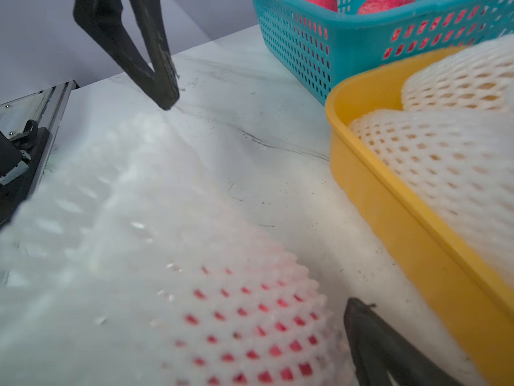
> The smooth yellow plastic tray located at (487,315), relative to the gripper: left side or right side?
I'm going with right.
